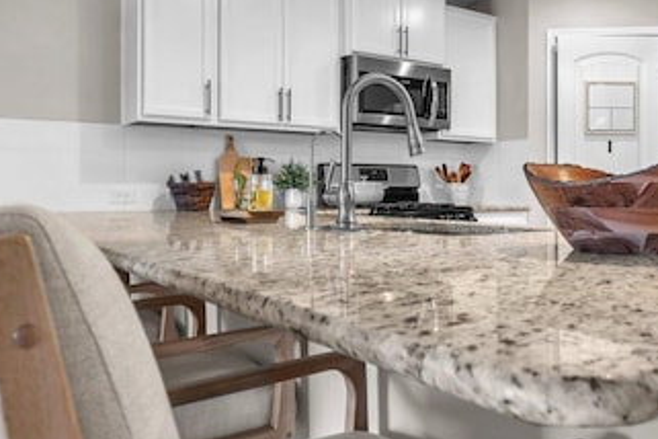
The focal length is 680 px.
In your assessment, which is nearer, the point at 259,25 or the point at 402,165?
the point at 259,25

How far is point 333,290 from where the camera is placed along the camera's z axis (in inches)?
26.4

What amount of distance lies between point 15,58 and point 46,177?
0.57 meters

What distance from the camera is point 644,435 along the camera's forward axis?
74 centimetres

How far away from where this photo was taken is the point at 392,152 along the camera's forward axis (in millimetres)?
4509

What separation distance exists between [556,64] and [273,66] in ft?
6.36

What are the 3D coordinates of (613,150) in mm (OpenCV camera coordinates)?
(1909, -460, 4319)

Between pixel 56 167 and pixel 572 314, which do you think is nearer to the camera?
pixel 572 314

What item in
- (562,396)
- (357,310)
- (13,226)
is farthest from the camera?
(357,310)

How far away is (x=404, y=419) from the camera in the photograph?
1172 millimetres

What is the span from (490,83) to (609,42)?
2.74 ft

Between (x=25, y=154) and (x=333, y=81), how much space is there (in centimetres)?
159

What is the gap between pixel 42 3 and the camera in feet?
11.3

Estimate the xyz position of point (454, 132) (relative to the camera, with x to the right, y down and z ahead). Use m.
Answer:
(0.84, -0.58, 4.45)

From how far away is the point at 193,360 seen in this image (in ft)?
5.46

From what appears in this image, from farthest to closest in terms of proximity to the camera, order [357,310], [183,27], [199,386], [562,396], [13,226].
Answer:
1. [183,27]
2. [199,386]
3. [357,310]
4. [13,226]
5. [562,396]

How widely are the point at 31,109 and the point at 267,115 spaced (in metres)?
1.10

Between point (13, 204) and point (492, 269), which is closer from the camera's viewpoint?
point (13, 204)

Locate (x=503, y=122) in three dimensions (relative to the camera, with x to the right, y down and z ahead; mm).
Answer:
(1228, -684, 4632)

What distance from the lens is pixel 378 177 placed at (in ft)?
14.2

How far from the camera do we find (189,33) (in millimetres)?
3442

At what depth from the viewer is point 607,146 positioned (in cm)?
433

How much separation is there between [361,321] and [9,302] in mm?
229
